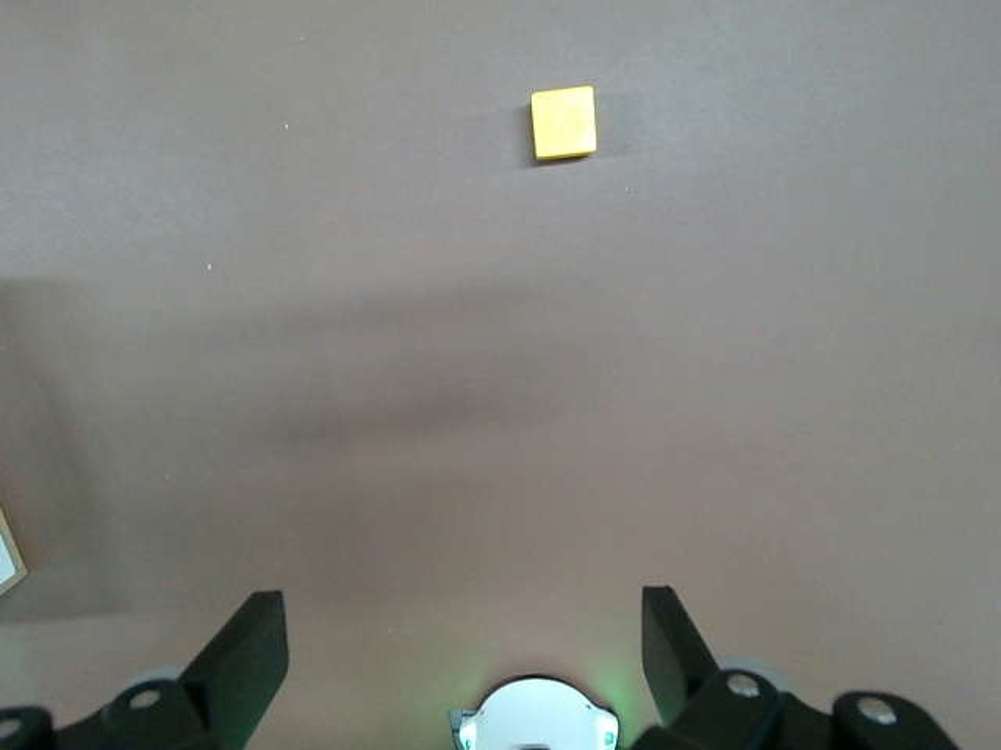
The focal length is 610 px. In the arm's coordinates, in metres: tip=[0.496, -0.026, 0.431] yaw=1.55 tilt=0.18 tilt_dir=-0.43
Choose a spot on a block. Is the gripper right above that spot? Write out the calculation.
Block: pixel (565, 128)
Where the gripper would land: (521, 312)
Gap right in the picture ~ 0.039 m
Gap up in the picture ~ 0.160 m
Picture right, in the arm's axes = (cos(yaw), sin(yaw)) = (cos(1.55), sin(1.55)) = (0.021, 1.000)
Picture up, in the arm's axes = (-sin(yaw), cos(yaw)) = (-1.000, 0.021)
Move = gap right * picture right + gap up * picture up = 0.039 * (0.021, 1.000) + 0.160 * (-1.000, 0.021) = (-0.159, 0.042) m
Target = tip + move = (0.496, -0.026) + (-0.159, 0.042) = (0.337, 0.016) m
Length of the move = sqrt((-0.159)**2 + 0.042**2) = 0.164 m
Lined up (within 0.02 m)? 0.164 >= 0.02, so no
